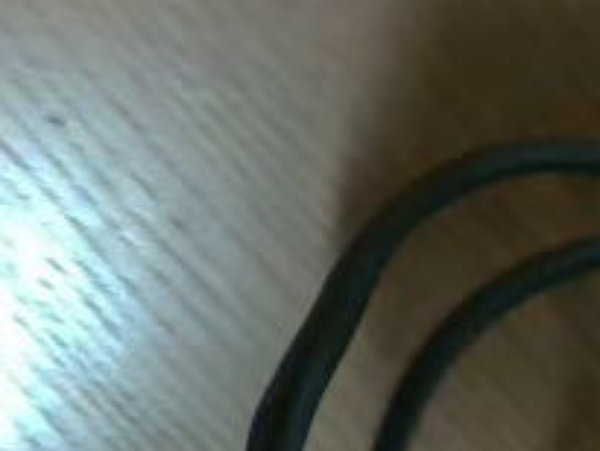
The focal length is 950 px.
The distance from the camera to the surface at <537, 332> is 6 inches.
The camera's distance to the surface at <575, 103> comes out to 6 inches.
The camera is separated from the surface at <589, 344> by 6 inches.
The distance between the lens and the surface at <522, 188> is 6 inches.
The distance from the camera to the surface at <33, 39> is 6 inches.
From the viewpoint of this photo, the surface at <411, 153> is 6 inches away.
